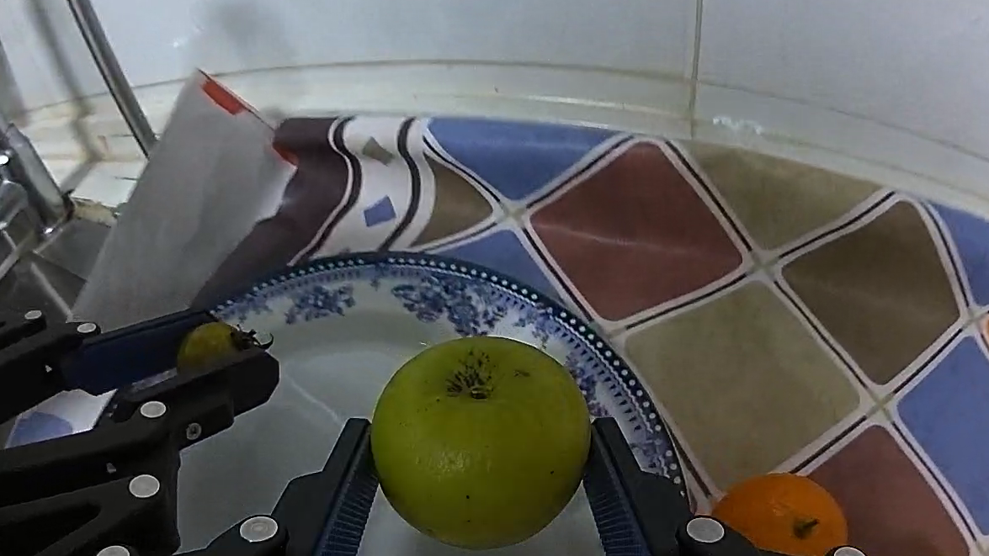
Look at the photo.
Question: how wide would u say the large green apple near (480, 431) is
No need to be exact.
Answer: 2 inches.

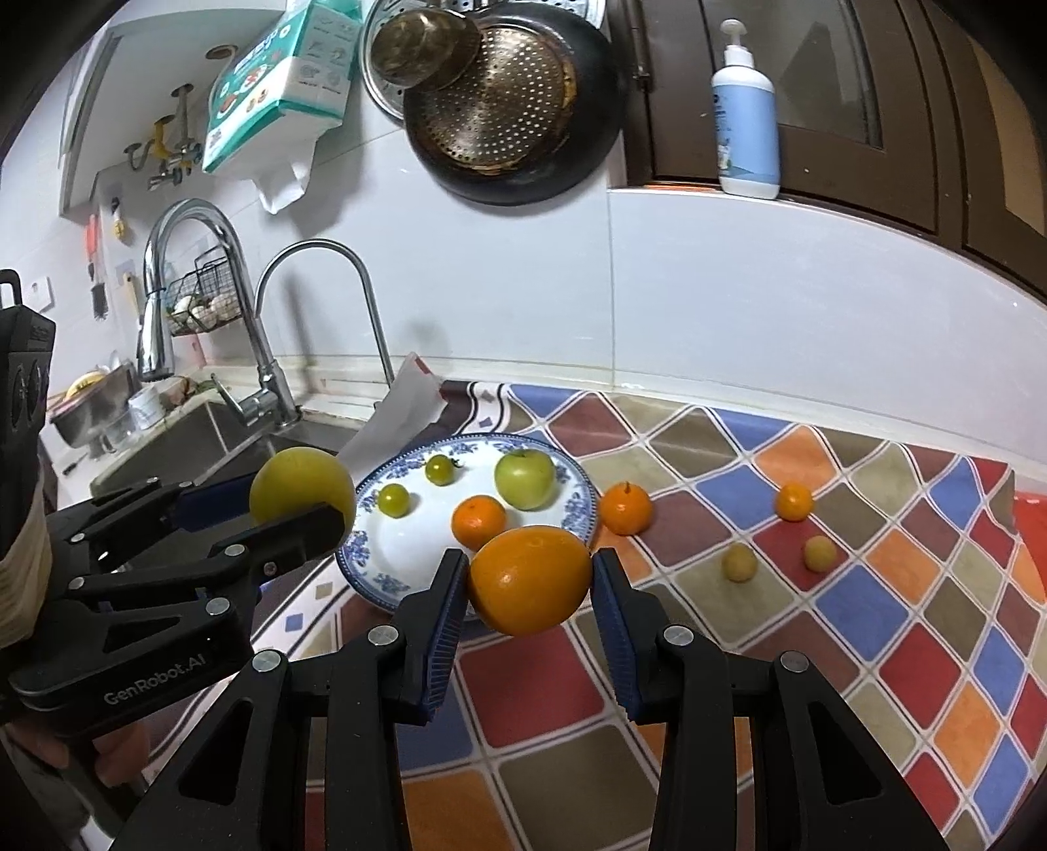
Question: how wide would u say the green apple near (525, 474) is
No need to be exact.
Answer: 2 inches.

